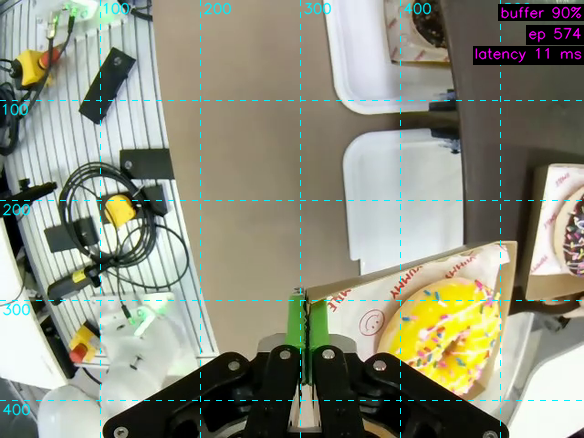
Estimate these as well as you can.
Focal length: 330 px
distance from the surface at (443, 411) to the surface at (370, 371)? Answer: around 1.1 inches
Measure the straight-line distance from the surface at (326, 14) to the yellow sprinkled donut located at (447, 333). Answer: around 15.9 inches
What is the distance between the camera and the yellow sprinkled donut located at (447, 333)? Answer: around 6.4 inches
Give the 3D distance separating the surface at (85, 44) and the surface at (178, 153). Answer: around 14.9 inches
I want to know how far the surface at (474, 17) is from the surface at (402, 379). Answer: around 12.0 inches
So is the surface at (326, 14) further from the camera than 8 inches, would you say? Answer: yes
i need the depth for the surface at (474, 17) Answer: around 9.0 inches
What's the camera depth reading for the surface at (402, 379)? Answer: around 3.6 inches
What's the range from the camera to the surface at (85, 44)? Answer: around 20.2 inches
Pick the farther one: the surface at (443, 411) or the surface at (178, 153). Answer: the surface at (178, 153)
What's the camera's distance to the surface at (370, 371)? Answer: around 3.9 inches
